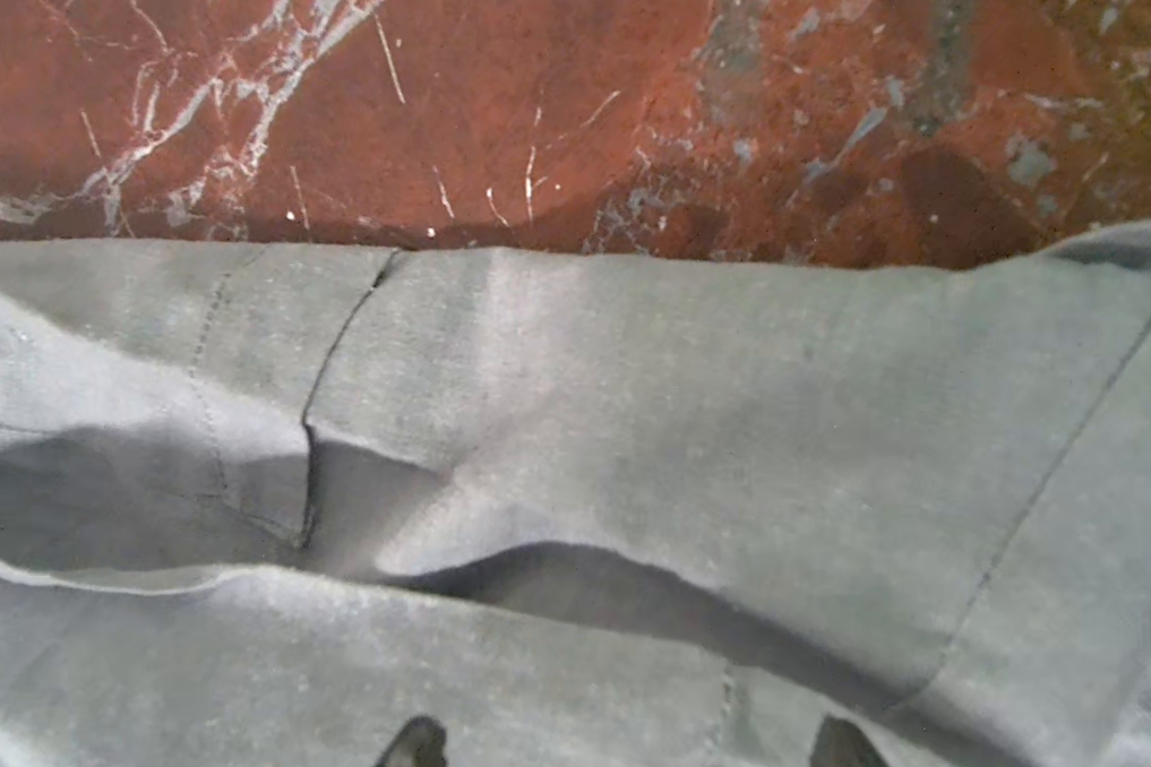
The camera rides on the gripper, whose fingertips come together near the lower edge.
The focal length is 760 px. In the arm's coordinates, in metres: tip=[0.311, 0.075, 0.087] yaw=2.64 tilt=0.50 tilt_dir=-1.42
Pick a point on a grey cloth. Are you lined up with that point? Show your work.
Grey cloth: at (40, 545)
Going straight down, the gripper lands at: (724, 532)
Offset right in the image ≈ -0.171 m
Offset up in the image ≈ -0.011 m
Image right, in the arm's axes = (cos(yaw), sin(yaw)) = (cos(2.64), sin(2.64)) = (-0.877, 0.481)
Image up, in the arm's axes = (-sin(yaw), cos(yaw)) = (-0.481, -0.877)
Move = offset right × image right + offset up × image up = -0.171 × (-0.877, 0.481) + (-0.011) × (-0.481, -0.877) = (0.155, -0.073) m
New position = tip + move = (0.311, 0.075) + (0.155, -0.073) = (0.466, 0.002) m
Length of the move = √(0.155² + (-0.073)²) = 0.171 m
Lined up (within 0.02 m)? 0.171 ≥ 0.02, so no
